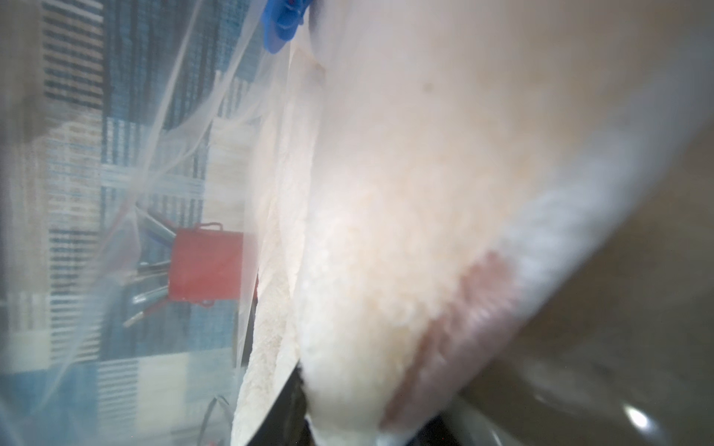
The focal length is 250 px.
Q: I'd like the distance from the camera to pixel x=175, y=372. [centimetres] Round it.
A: Pixel x=175, y=372 sits about 55 cm away.
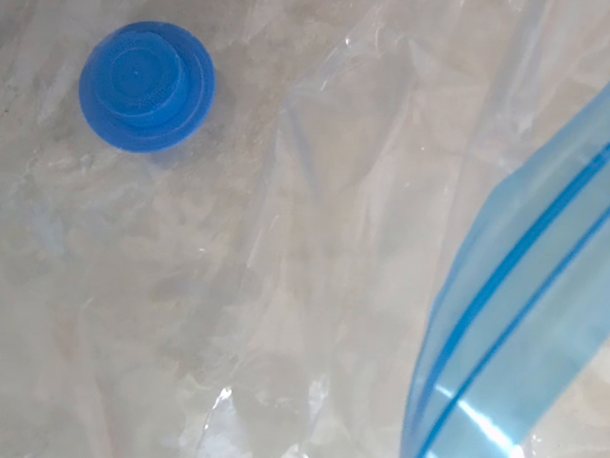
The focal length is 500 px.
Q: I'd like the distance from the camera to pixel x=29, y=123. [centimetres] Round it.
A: Pixel x=29, y=123 sits about 24 cm away.
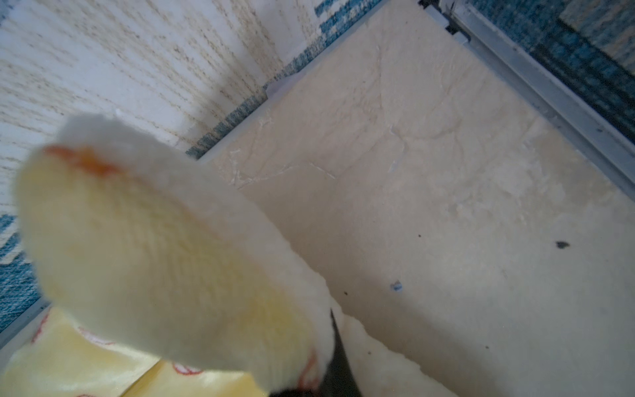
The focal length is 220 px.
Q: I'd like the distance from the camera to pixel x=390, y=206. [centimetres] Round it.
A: Pixel x=390, y=206 sits about 14 cm away.
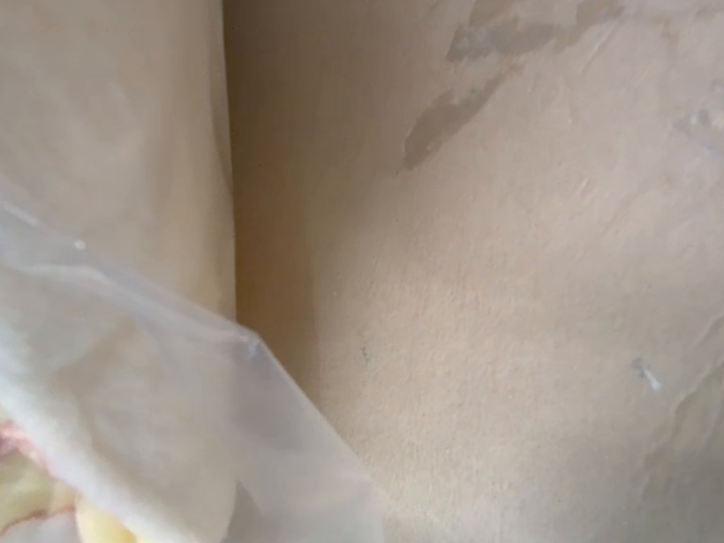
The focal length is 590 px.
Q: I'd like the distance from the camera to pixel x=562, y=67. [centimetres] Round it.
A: Pixel x=562, y=67 sits about 15 cm away.
